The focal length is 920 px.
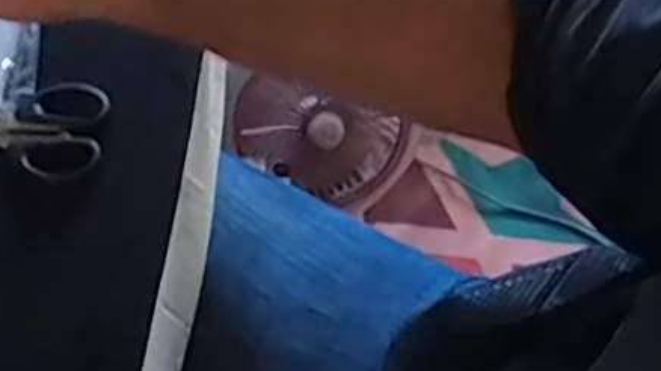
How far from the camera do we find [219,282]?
0.571 meters

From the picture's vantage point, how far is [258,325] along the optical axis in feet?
1.825

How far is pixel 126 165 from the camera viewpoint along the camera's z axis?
509 millimetres

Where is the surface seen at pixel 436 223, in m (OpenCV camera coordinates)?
(0.124, 0.045, 1.092)

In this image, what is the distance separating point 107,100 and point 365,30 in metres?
0.172

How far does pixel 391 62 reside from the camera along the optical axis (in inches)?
17.29

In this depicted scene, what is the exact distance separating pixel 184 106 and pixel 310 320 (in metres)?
0.148

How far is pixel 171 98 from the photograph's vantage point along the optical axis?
52.5cm

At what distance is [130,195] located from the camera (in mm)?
506

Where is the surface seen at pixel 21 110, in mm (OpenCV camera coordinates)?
(-178, -43, 521)

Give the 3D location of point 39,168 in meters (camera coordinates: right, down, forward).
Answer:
(-0.160, -0.010, 0.500)

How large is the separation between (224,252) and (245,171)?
0.255ft

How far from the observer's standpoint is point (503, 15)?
0.423m

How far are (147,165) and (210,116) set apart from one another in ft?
0.295

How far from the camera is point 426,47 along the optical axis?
432mm

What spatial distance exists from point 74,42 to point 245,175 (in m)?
0.152

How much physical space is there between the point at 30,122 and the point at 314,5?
0.193 meters

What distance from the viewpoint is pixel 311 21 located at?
0.432m
